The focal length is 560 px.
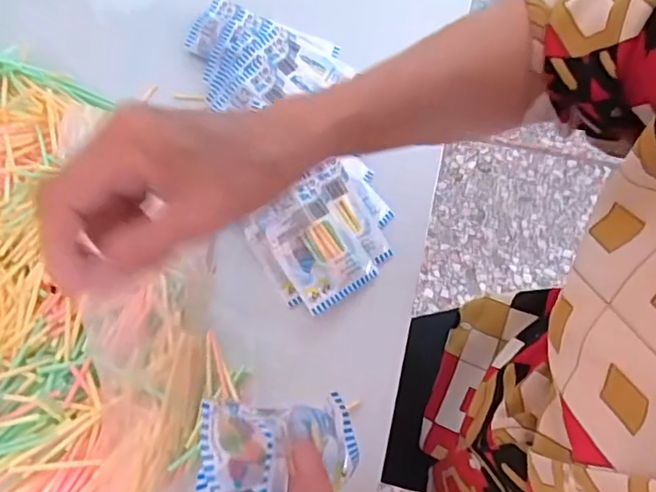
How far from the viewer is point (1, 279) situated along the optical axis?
399 millimetres

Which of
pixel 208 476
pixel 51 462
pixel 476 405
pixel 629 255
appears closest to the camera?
pixel 208 476

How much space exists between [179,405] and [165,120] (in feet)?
0.73

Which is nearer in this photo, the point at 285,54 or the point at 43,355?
the point at 43,355

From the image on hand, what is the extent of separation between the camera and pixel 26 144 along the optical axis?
0.46m

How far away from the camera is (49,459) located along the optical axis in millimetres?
356

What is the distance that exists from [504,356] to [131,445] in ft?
0.97

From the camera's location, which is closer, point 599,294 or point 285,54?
point 599,294

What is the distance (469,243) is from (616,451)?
3.271ft

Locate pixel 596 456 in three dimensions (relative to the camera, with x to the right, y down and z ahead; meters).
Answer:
(0.119, 0.093, 0.248)

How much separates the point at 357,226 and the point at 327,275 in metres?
0.05

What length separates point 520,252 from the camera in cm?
121.8

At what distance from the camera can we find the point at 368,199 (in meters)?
0.47

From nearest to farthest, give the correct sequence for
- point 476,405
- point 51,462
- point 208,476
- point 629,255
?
point 208,476 < point 629,255 < point 51,462 < point 476,405

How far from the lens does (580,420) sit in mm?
261

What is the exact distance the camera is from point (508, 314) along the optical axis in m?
0.50

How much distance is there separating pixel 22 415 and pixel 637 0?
1.395 feet

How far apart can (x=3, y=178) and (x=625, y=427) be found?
44.7 centimetres

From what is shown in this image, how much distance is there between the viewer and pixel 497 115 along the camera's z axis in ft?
1.14

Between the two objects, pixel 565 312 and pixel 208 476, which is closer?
pixel 208 476

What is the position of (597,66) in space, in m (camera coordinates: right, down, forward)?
(0.142, -0.094, 0.298)

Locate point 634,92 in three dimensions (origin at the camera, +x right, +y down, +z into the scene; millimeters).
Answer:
(157, -78, 289)

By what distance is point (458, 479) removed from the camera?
42.5 centimetres
